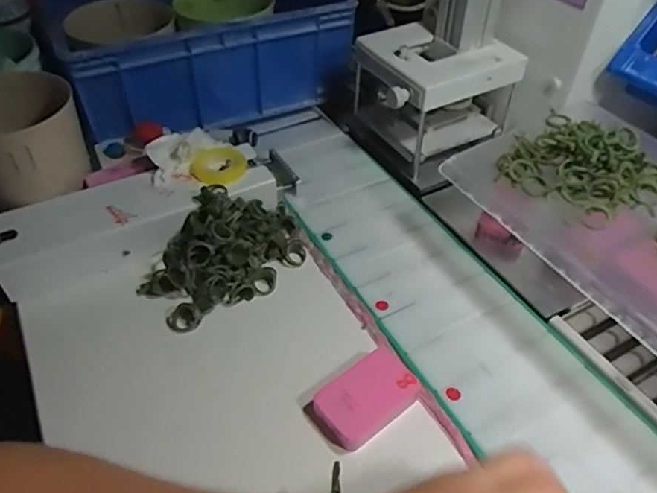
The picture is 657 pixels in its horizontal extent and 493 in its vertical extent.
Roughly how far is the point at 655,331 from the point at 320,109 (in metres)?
0.482

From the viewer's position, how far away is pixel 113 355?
0.432m

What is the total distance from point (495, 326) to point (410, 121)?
26.3cm

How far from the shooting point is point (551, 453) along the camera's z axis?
359mm

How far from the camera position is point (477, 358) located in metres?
0.414

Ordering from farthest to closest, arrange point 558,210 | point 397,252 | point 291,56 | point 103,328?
point 291,56
point 397,252
point 103,328
point 558,210

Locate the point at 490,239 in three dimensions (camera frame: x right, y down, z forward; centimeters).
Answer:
(15.7, -0.7, 52.3)

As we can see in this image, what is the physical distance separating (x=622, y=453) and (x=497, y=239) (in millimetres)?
215

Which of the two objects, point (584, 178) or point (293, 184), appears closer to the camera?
point (584, 178)

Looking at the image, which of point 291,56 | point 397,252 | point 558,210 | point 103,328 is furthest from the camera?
point 291,56

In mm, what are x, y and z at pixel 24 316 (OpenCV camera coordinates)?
(-259, 60, 450)

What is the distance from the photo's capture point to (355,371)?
0.395m

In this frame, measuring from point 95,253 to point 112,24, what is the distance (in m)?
0.305

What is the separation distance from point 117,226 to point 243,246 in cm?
11.2

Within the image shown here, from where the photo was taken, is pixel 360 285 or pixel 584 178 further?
pixel 360 285

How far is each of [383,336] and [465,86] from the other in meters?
0.259

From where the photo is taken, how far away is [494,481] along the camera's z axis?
252mm

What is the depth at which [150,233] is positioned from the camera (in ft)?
1.586

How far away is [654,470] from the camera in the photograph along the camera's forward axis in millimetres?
355

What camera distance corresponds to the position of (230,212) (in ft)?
1.572

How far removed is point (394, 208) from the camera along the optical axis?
536 millimetres

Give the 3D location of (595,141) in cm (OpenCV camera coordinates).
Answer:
(20.1, -7.9, 41.1)

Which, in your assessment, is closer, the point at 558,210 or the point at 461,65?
the point at 558,210
